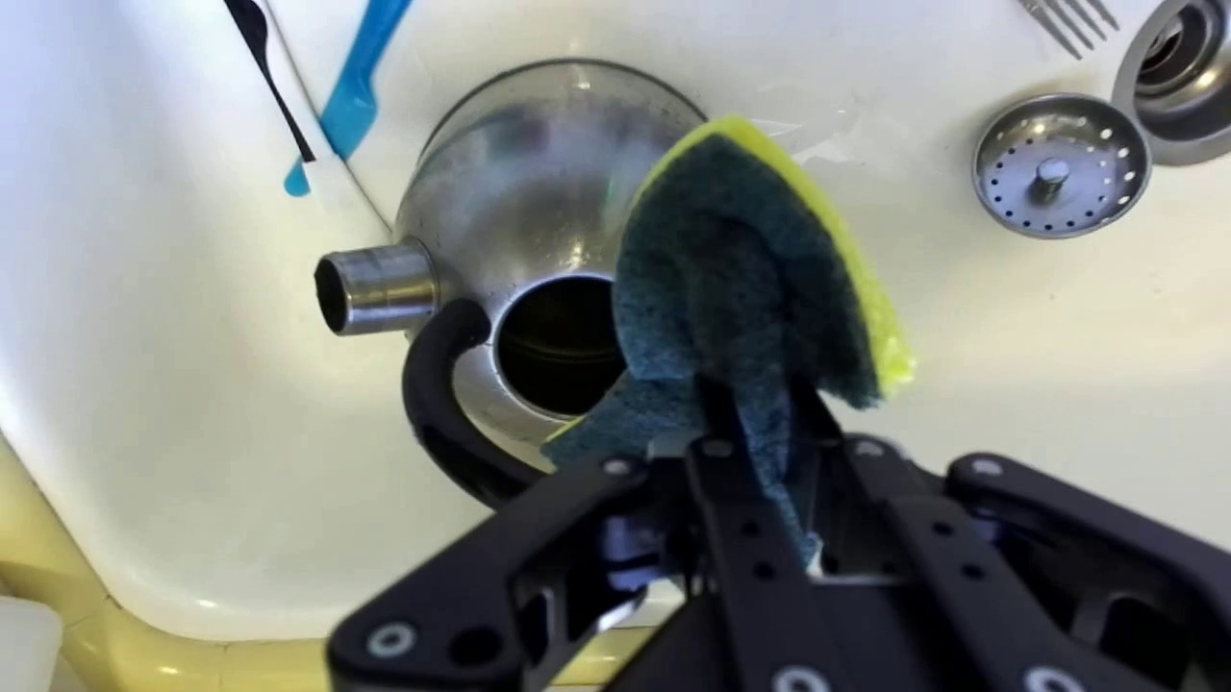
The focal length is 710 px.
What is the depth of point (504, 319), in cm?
29.2
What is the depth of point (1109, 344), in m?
0.462
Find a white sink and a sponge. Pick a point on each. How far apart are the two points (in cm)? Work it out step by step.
White sink: pixel (1011, 328), depth ≈ 45.4 cm
Sponge: pixel (673, 298), depth ≈ 15.3 cm
Difference across the image ≈ 23.9 cm
Depth difference = 45.4 - 15.3 = 30.1 cm
Distance = √(difference across the image² + depth difference²) = √(23.9² + 30.1²) = 38.4 cm
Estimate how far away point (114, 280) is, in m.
0.322
